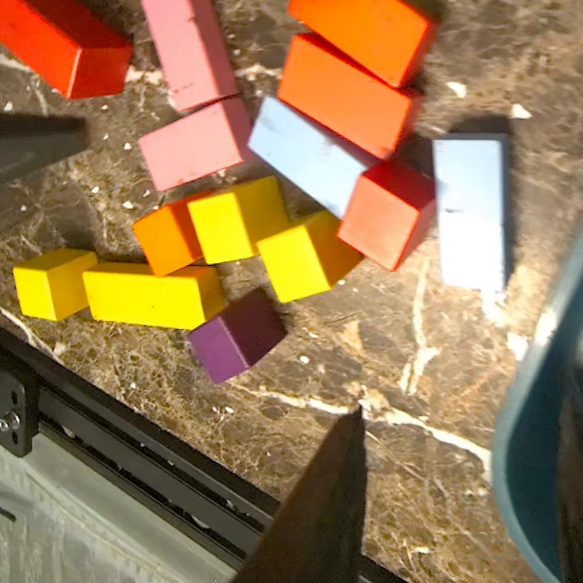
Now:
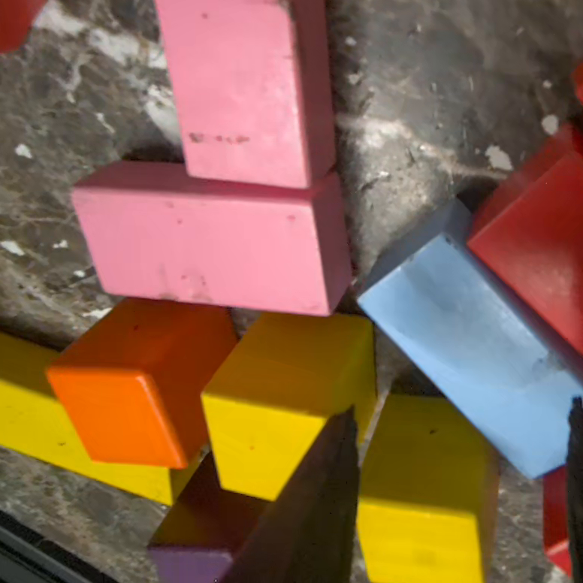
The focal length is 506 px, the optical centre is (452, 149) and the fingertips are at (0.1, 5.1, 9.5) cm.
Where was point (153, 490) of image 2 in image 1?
[196, 316]
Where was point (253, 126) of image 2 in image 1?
[194, 76]
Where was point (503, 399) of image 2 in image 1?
[319, 170]
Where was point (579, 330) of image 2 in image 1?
[334, 122]
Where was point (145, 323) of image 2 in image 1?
[174, 198]
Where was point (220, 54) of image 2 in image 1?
[177, 49]
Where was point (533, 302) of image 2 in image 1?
[312, 115]
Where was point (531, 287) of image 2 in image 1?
[309, 108]
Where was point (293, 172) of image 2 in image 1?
[211, 91]
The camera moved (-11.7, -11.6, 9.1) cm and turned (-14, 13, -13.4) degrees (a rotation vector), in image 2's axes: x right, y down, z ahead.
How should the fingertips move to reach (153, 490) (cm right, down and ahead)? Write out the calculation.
In image 1: (196, 316)
Lens distortion: small
With the camera's turn undone = (196, 316) rotated by (14, -13, 13.4) degrees = (22, 118)
Parallax in y = 118 − 490 = -372 px
Pixels from centre = 118 − 149 = -31 px
Depth = (focal length × move down − pixels from centre × move ahead) / parallax = (506 × (-11.6) − (-31) × 9.1) / (-372) = (-5869.6 − (-282.1)) / (-372) = -5587.5 / (-372) = 15.0 cm
Right of the camera ≈ -8.9 cm
Down from the camera ≈ 9.5 cm
Offset = (right, down, depth) − fingertips = (-8.9, 9.5, 15.0) − (0.1, 5.1, 9.5) = (-9.0, 4.4, 5.5) cm
Between the fingers? no
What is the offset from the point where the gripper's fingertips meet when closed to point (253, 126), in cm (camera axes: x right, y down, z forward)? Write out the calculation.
In image 1: (194, 76)
Lens distortion: small
With the camera's turn undone = (194, 76) rotated by (14, -13, 13.4) degrees = (42, -173)
Parallax in y = -173 − 126 = -299 px
Pixels from centre = -173 − 149 = -322 px
Depth = (focal length × move down − pixels from centre × move ahead) / parallax = (506 × (-11.6) − (-322) × 9.1) / (-299) = (-5869.6 − (-2930.2)) / (-299) = -2939.4 / (-299) = 9.8 cm
Right of the camera = (x − centre x) × depth / focal length = (253 − 452) × 9.8 / 506 = -3.9 cm
Down from the camera = (y − centre y) × depth / focal length = (126 − 149) × 9.8 / 506 = -0.4 cm
Offset = (right, down, depth) − fingertips = (-3.9, -0.4, 9.8) − (0.1, 5.1, 9.5) = (-4.0, -5.5, 0.3) cm
Between the fingers? no
